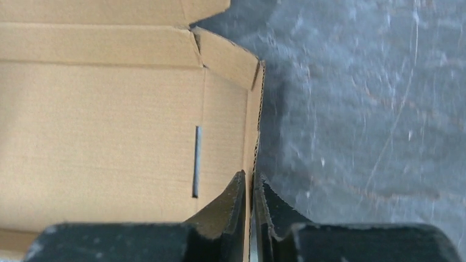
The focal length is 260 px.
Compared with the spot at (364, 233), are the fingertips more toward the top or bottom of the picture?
Top

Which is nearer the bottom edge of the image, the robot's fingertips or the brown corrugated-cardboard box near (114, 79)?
The robot's fingertips

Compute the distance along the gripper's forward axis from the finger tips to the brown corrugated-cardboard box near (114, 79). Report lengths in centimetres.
7.3 centimetres

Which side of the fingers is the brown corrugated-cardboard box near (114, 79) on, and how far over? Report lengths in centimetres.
Left: 9.6 centimetres

